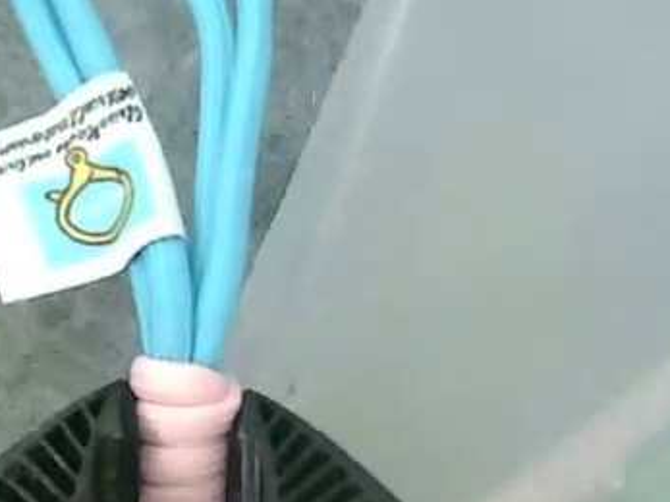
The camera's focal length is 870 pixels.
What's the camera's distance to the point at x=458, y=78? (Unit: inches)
about 9 in
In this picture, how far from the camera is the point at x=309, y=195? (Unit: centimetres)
about 21 cm
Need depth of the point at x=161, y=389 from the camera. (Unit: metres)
about 0.12 m
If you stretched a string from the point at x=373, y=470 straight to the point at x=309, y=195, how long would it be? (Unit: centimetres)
about 7 cm
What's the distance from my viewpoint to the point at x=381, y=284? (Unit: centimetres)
about 21 cm
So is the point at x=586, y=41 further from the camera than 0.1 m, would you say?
yes
